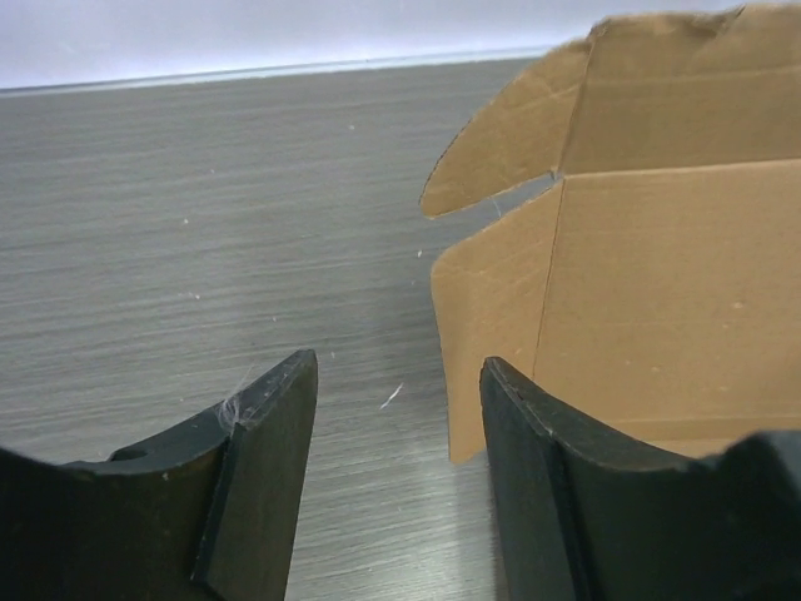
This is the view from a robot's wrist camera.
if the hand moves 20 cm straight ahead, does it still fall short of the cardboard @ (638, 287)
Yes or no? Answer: no
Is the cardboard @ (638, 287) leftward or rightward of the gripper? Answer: right
